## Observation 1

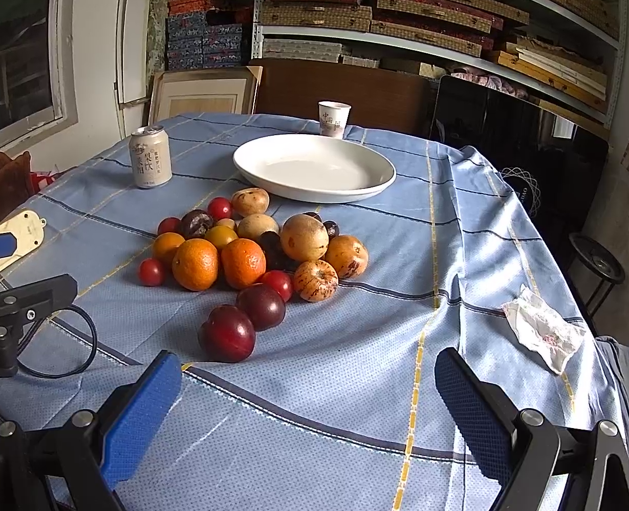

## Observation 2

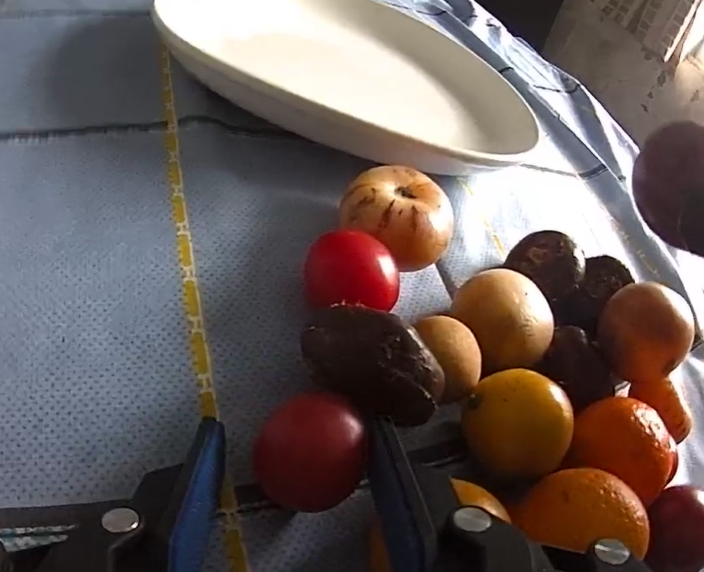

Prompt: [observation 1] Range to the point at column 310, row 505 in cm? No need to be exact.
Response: 14 centimetres

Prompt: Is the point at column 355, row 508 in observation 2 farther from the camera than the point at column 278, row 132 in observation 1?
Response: Nope

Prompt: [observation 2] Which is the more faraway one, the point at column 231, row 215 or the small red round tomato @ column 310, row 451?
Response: The point at column 231, row 215

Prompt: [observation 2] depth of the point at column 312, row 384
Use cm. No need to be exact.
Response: 15 centimetres

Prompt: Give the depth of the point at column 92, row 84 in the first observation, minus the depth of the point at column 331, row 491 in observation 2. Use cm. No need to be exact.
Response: 99 centimetres

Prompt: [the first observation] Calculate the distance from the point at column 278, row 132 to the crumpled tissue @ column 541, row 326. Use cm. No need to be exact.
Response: 66 centimetres

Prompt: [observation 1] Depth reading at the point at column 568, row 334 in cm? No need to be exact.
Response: 25 centimetres

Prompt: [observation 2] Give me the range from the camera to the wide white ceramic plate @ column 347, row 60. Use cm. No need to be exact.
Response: 31 centimetres

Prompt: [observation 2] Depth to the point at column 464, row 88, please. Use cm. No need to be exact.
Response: 34 centimetres

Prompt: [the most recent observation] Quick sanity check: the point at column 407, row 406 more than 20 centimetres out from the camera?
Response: Nope

